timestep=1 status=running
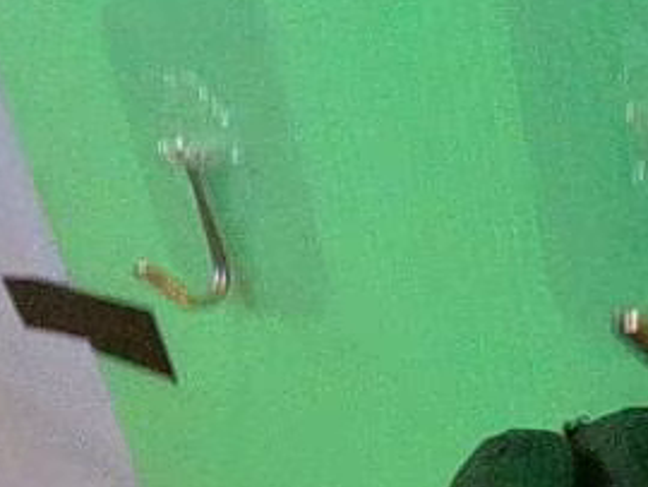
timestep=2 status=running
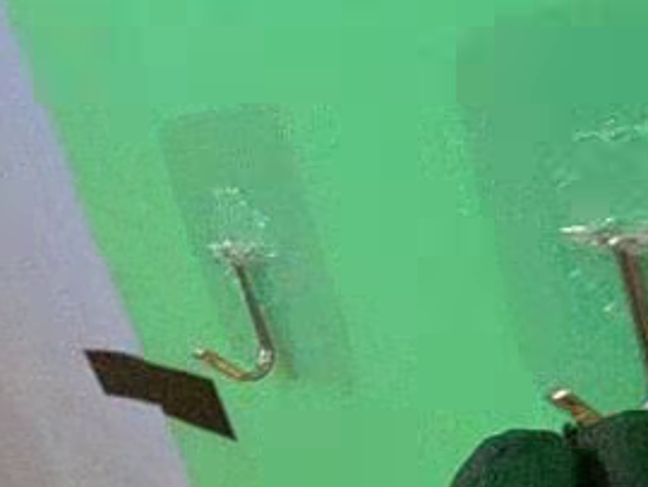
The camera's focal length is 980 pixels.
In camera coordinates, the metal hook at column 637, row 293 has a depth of 4 in.
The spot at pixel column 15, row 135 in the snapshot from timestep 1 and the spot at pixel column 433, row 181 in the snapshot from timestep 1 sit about 6 in from each other.
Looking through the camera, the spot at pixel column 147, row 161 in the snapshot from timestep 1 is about 8 in away.
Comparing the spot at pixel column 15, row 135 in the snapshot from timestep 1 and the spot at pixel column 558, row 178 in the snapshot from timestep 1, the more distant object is the spot at pixel column 15, row 135 in the snapshot from timestep 1.
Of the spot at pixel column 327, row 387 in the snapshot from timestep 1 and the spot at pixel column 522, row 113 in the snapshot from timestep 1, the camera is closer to the spot at pixel column 522, row 113 in the snapshot from timestep 1.
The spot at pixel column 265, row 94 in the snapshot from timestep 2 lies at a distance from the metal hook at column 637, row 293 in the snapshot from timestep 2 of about 3 in.
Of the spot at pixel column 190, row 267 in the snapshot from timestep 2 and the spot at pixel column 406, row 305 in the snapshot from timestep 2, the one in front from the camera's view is the spot at pixel column 406, row 305 in the snapshot from timestep 2.
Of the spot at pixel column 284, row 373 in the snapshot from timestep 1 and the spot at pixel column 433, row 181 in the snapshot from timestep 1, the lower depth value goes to the spot at pixel column 433, row 181 in the snapshot from timestep 1.
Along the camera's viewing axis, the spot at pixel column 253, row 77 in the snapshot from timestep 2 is 7 in out.
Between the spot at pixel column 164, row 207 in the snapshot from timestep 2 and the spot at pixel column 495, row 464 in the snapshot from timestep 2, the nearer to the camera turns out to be the spot at pixel column 495, row 464 in the snapshot from timestep 2.
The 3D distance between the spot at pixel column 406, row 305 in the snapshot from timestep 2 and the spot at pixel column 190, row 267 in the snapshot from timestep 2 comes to 3 in.
